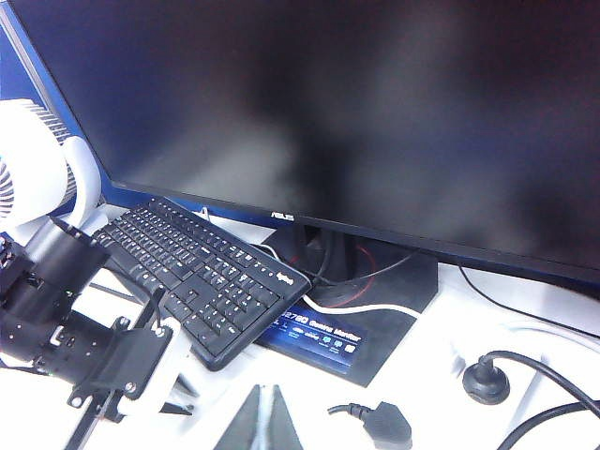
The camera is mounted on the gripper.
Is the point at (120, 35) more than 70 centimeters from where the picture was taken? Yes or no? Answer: no
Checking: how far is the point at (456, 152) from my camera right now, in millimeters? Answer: 300 millimeters
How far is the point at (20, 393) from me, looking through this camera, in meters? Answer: 0.513 meters
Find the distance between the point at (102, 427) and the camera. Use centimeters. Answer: 45.0 centimeters
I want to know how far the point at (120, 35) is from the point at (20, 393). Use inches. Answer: 17.0 inches
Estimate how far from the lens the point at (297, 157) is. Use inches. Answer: 15.1 inches
